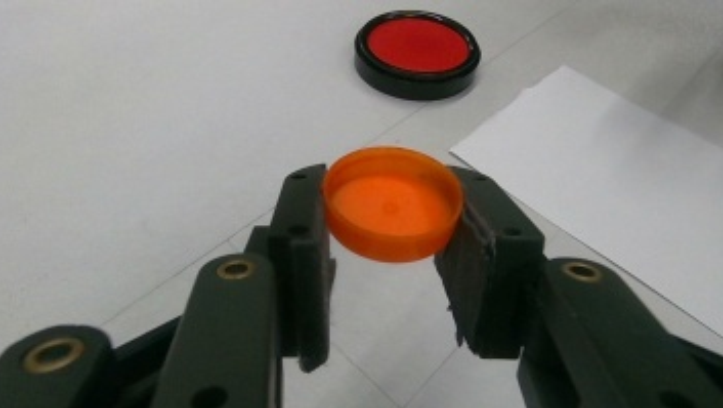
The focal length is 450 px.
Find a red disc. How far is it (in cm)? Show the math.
Location: (412, 44)
Edges: (367, 44), (465, 44)
Size in the image = 465 − 367 = 98 px
True size ≈ 5.5 cm
Distance = focal length × true size ÷ size in the image = 450 × 5.5 ÷ 98 = 25.3 cm
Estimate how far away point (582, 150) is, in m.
0.217
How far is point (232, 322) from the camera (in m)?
0.064
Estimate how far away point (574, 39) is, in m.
0.277
